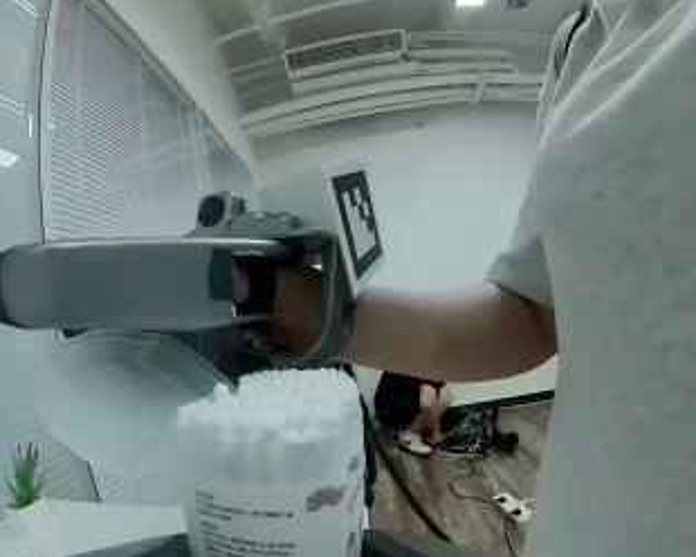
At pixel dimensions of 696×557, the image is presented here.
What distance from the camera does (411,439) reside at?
2231 millimetres

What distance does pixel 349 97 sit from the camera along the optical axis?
2.657m

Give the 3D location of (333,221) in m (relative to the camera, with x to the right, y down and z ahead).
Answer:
(-0.006, -0.026, 0.154)

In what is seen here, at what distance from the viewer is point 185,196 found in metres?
1.405

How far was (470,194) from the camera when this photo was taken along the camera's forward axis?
3.067 metres

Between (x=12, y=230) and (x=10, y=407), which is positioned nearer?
(x=10, y=407)

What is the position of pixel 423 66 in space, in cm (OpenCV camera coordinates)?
(61.4, -166.6, 259.6)

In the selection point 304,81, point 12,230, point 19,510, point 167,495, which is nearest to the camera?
point 19,510

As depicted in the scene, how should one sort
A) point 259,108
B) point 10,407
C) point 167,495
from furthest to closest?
point 259,108 > point 167,495 > point 10,407

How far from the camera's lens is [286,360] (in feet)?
0.525

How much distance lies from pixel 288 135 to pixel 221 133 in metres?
1.044

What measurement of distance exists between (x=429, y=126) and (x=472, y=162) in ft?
1.623

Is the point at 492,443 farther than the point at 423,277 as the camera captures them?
No

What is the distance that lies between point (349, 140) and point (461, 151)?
3.289ft

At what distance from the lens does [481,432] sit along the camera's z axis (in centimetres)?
232.1

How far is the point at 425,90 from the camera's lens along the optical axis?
2732 millimetres

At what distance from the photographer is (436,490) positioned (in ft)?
5.249

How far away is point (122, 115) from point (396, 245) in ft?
7.508

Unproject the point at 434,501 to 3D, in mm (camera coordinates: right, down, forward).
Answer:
(490, 1111, 1487)

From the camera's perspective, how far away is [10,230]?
19.40 inches

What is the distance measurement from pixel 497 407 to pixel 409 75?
2.925 m

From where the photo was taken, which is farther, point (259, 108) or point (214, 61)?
point (259, 108)

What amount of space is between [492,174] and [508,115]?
0.661m
